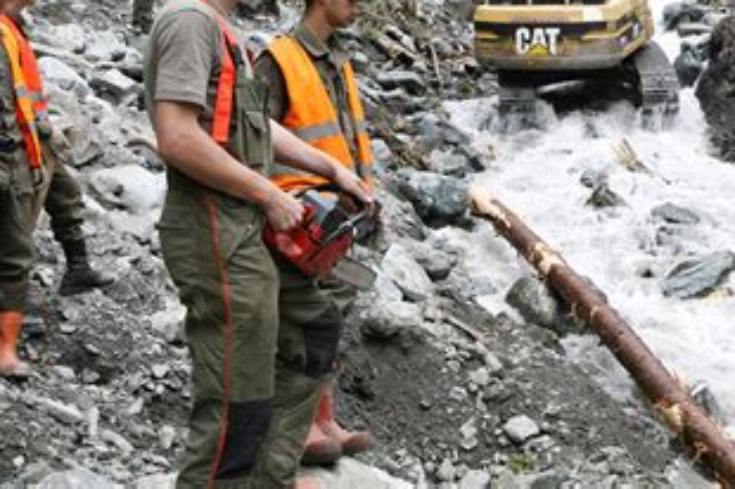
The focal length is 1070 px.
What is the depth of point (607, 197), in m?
9.523
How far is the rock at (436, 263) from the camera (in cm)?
718.8
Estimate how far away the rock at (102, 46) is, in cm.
874.2
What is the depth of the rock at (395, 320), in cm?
550.4
